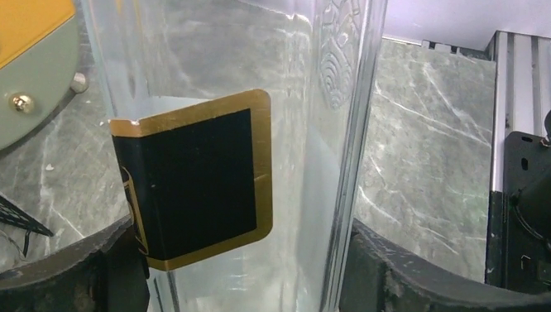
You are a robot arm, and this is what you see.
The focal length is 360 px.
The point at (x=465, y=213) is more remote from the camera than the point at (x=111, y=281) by 257 mm.
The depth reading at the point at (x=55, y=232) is 340 mm.
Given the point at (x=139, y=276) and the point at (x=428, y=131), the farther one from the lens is the point at (x=428, y=131).
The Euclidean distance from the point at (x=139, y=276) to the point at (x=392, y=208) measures 290 mm.
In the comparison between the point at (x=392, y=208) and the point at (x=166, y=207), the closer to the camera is the point at (x=166, y=207).
